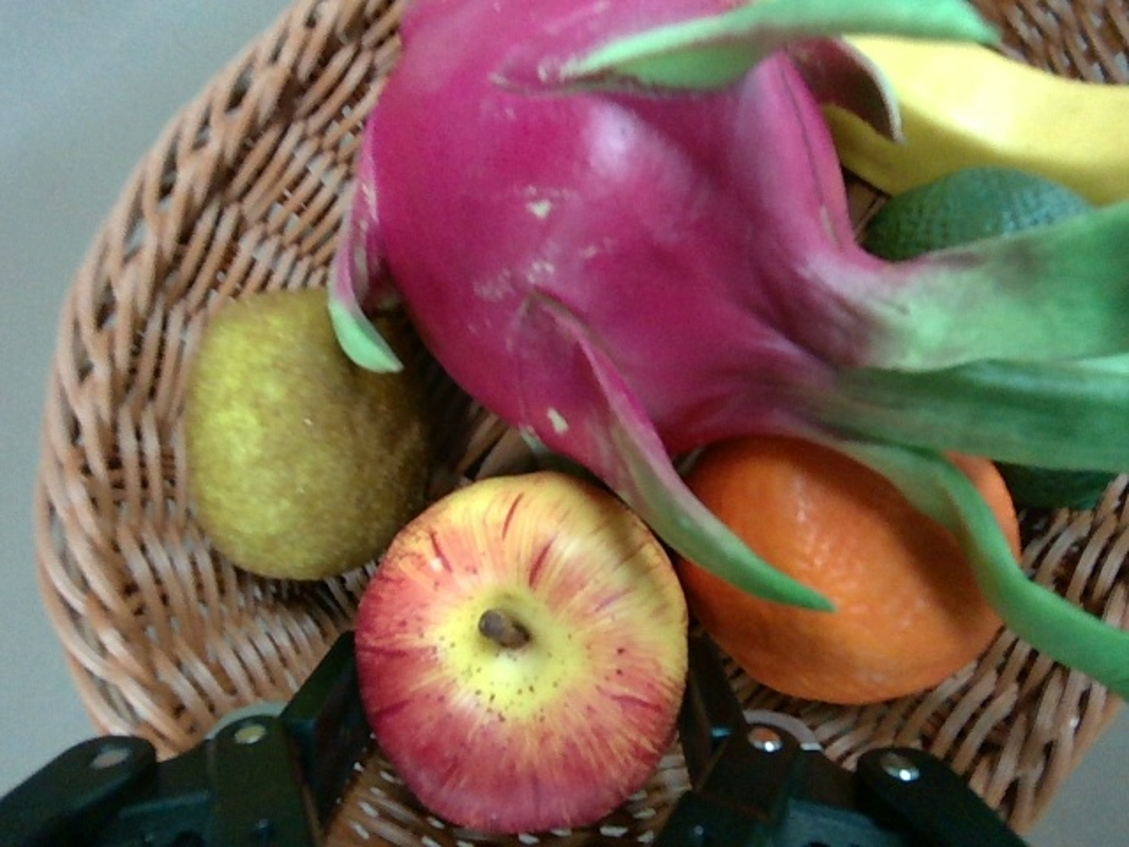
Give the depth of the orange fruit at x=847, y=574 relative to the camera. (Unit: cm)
13.1 cm
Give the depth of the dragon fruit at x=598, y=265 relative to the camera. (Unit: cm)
11.2 cm
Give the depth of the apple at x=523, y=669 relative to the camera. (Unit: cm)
12.6 cm
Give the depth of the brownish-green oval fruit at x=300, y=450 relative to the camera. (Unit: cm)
14.0 cm
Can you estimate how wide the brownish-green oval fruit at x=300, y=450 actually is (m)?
0.054 m
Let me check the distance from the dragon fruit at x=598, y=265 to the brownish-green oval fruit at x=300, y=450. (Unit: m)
0.073 m
